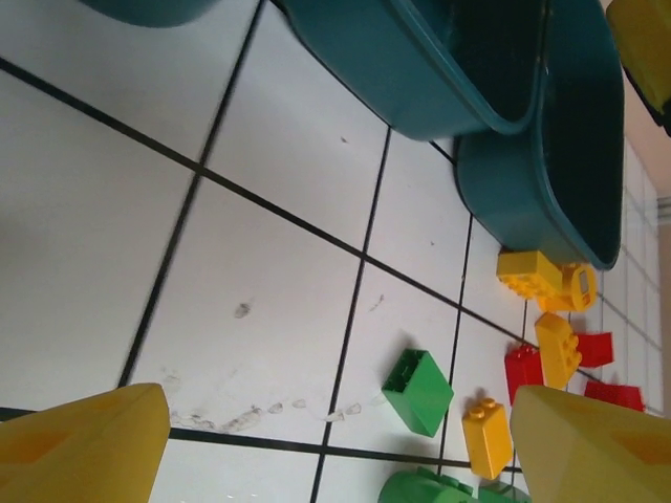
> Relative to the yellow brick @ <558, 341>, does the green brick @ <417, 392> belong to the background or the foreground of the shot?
The foreground.
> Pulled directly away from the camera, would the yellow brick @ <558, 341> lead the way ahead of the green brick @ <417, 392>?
Yes.
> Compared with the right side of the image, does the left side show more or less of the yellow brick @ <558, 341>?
Less.
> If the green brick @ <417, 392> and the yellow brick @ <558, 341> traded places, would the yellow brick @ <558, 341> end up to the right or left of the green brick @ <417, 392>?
Left.
